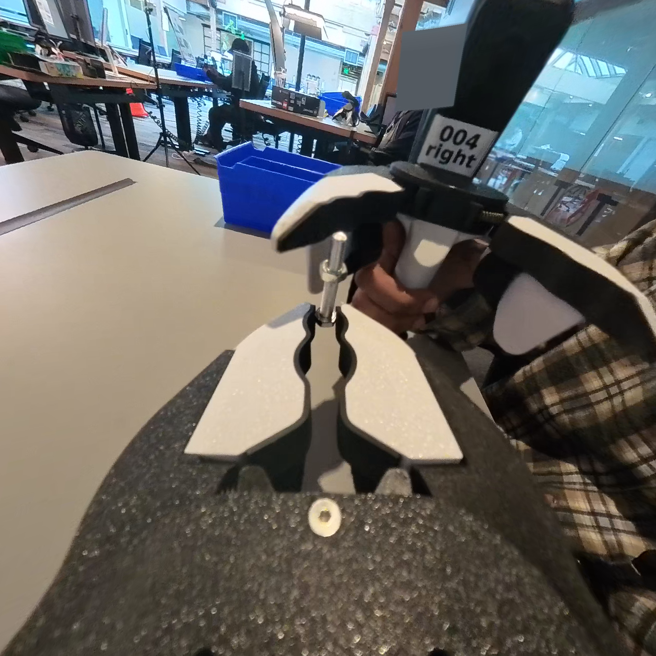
Estimate, in the real 3D scene, the distance from the table at (106, 284) to the bolt at (329, 280). No need to be exact. Spell it out.
three hundred sixteen millimetres
How far back from the lens is the table at (106, 284)? No need to be exact. Spell it out.
three hundred six millimetres
Looking at this photo, what's the depth of the bin at (262, 188)? No need to be exact. Spell it out.
four hundred forty millimetres
